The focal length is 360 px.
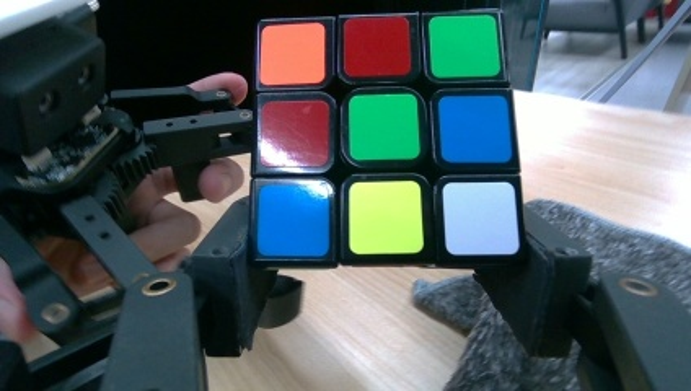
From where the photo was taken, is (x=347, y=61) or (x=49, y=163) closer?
(x=347, y=61)

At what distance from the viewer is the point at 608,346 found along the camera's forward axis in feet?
0.187

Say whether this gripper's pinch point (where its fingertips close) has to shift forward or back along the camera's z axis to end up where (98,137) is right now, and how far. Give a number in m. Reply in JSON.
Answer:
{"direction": "forward", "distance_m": 0.024}

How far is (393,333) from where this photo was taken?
0.207m

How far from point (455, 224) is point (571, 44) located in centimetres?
355.1

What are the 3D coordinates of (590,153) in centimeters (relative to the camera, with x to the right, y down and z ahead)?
(24.1, -4.1, 34.5)

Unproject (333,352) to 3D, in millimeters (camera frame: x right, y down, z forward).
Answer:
(-6, 90, 201)

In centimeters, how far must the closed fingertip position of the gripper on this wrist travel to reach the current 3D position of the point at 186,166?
10.3

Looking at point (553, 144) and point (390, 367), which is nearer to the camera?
point (390, 367)

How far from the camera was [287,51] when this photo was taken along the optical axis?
0.271 ft

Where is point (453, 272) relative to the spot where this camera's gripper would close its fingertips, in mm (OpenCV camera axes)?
(66, 46, 129)

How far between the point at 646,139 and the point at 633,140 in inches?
0.49

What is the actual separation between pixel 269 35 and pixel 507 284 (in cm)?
8.1

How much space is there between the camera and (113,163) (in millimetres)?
140

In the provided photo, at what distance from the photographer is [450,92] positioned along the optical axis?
79mm

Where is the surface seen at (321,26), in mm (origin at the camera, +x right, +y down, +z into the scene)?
(-5, -39, 82)

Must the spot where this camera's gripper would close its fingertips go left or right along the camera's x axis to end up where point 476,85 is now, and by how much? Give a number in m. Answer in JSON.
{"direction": "right", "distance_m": 0.021}

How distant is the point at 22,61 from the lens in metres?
0.102

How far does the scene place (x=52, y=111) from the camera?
11.5 cm

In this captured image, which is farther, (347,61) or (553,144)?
(553,144)

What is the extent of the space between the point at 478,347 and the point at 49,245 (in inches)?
7.34

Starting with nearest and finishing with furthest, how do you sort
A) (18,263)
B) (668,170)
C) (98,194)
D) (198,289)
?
(198,289)
(18,263)
(98,194)
(668,170)

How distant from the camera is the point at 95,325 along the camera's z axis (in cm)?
10.7

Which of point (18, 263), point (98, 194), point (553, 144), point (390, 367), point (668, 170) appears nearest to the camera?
point (18, 263)

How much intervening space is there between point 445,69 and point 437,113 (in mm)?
10

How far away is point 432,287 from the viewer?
220 mm
